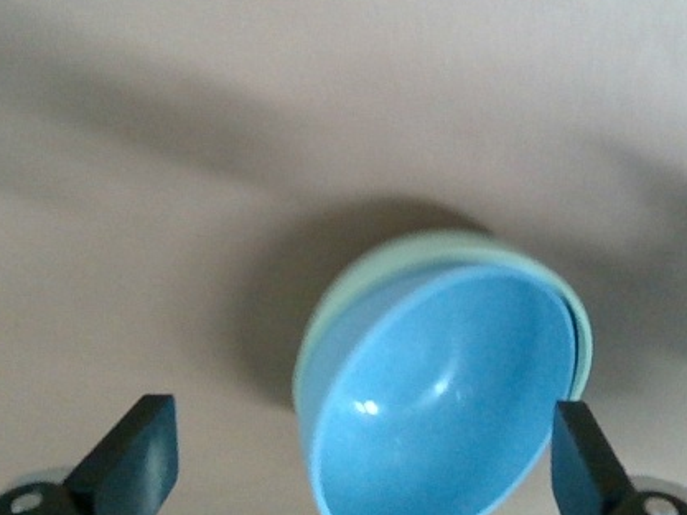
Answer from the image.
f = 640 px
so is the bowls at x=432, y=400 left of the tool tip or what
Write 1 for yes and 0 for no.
0
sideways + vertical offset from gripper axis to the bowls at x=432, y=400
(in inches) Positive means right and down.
[0.9, 2.3]
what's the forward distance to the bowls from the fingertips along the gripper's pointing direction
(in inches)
6.3
